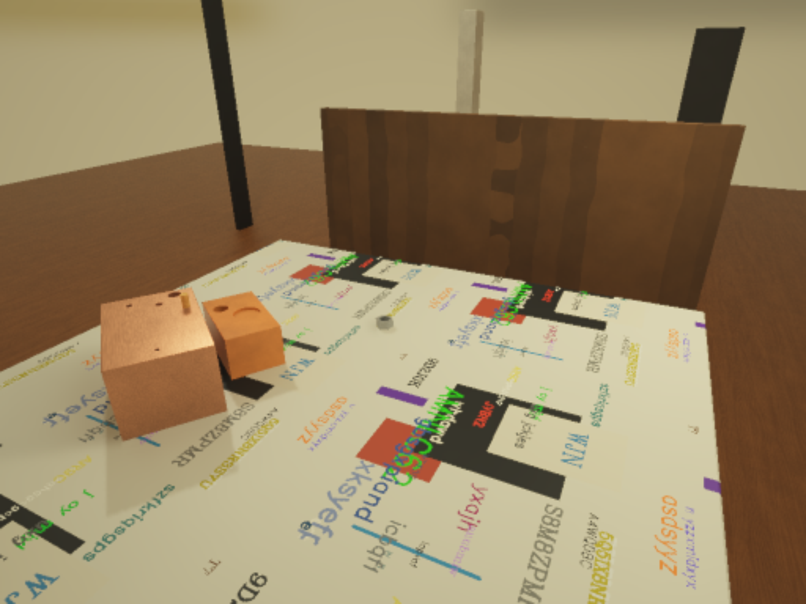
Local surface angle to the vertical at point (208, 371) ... 0°
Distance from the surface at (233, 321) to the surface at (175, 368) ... 11 cm
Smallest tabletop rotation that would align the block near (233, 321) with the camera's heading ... 31°
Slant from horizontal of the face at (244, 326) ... 3°
